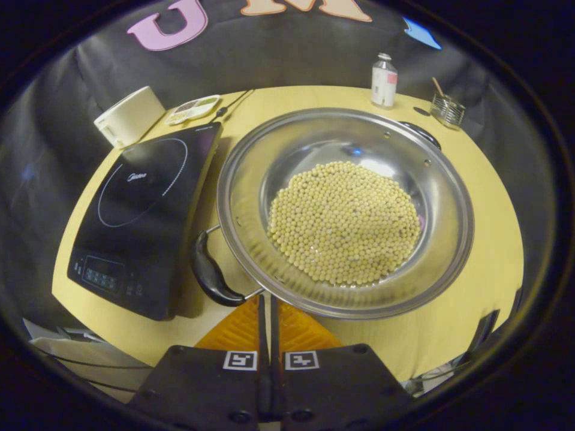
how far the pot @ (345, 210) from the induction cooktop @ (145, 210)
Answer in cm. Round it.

~26cm

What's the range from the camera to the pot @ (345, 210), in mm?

Estimated at 234mm.

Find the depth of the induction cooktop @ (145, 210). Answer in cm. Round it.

I'd estimate 20cm.

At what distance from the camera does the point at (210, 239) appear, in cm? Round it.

I'd say 24cm.

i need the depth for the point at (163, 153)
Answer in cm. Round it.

About 26cm.

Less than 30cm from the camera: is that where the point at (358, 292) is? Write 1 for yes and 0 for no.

1

